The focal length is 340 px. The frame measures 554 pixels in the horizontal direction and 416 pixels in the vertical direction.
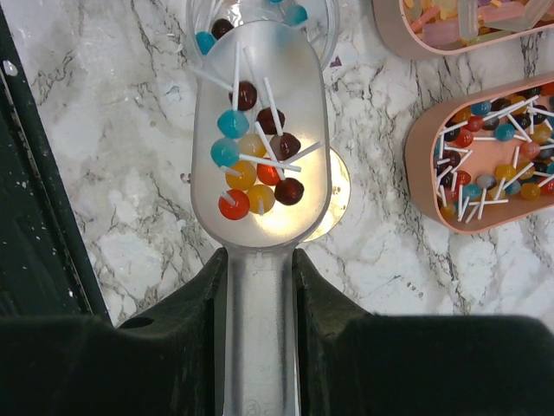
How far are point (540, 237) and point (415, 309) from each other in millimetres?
146

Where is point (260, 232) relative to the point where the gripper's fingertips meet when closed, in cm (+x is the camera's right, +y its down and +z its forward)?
(-0.2, -1.1, -1.9)

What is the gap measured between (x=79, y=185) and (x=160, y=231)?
2.56 inches

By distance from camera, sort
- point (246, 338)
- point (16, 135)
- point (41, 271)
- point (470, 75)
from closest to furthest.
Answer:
1. point (246, 338)
2. point (16, 135)
3. point (41, 271)
4. point (470, 75)

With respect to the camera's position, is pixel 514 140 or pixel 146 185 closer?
pixel 146 185

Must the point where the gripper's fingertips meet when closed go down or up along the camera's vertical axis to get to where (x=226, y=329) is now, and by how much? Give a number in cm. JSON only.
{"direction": "down", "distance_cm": 1.8}

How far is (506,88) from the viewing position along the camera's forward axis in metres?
0.247

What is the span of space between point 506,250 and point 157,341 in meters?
0.374

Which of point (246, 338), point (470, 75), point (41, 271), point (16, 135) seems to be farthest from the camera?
point (470, 75)

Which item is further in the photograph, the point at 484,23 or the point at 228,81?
the point at 484,23

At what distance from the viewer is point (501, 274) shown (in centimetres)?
33.9

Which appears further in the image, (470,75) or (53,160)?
(470,75)

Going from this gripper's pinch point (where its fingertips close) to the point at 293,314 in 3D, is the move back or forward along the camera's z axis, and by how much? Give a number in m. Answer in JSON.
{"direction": "back", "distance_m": 0.023}

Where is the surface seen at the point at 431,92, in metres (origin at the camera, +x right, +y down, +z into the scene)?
(0.123, -0.095, 0.272)

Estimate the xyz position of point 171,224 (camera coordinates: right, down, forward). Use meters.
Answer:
(-0.083, 0.011, 0.261)

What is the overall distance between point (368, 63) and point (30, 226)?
27.7 cm

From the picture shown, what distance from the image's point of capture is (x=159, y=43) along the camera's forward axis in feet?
0.742

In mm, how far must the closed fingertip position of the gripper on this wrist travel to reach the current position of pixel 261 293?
25

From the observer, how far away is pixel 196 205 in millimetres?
135

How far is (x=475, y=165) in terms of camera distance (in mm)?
290

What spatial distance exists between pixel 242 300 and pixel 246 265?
0.013 m

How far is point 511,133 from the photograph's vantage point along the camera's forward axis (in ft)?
0.900

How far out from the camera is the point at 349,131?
0.268m

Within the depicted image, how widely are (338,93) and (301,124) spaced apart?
132 millimetres

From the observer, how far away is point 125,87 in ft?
0.753

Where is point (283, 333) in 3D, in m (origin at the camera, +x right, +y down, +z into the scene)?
(0.001, 0.045, 0.125)

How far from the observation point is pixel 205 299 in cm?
8.9
